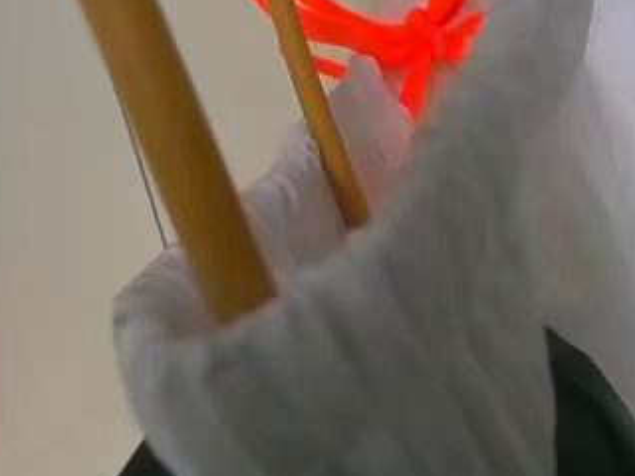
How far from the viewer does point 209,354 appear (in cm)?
7.5

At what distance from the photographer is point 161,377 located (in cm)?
7.5

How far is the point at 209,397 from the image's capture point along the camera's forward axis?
74mm

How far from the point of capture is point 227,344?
76mm

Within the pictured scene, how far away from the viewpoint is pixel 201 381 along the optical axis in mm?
74

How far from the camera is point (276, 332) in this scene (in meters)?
0.077

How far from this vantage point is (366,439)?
3.02 inches

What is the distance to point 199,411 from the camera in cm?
7.4
